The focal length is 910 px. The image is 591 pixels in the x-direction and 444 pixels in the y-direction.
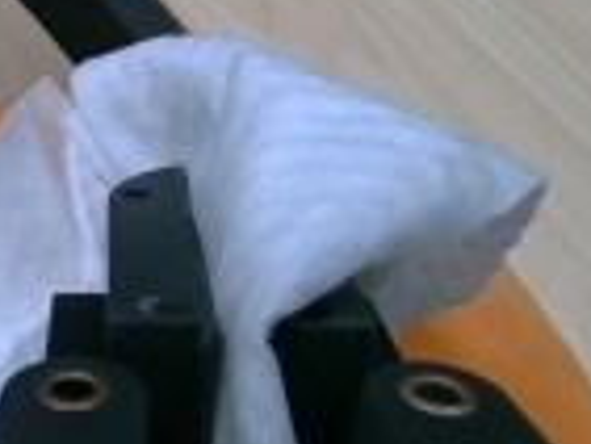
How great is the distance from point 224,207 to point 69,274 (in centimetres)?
2.7

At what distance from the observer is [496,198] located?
0.332ft

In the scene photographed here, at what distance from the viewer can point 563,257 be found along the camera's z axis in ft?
0.851

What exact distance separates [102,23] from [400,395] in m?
0.101

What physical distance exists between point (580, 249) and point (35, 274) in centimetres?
18.6

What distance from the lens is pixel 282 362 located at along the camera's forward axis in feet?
0.263

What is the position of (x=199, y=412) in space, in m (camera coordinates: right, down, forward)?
(-0.008, 0.016, 0.077)

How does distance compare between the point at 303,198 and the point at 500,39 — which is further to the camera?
the point at 500,39

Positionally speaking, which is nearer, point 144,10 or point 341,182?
point 341,182

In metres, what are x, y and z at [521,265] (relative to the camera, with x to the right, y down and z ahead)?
(0.057, 0.011, 0.255)

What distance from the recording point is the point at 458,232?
0.100m

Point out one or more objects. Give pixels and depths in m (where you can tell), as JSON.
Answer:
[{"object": "crumpled white tissue", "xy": [270, 178], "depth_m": 0.092}, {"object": "ball", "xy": [517, 345]}]

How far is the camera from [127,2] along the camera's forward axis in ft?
0.488

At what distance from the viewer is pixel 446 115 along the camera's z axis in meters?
0.282

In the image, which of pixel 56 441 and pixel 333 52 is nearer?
pixel 56 441

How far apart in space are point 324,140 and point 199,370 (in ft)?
0.102

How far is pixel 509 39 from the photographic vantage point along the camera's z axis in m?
0.306

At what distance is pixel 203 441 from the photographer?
7.9 cm
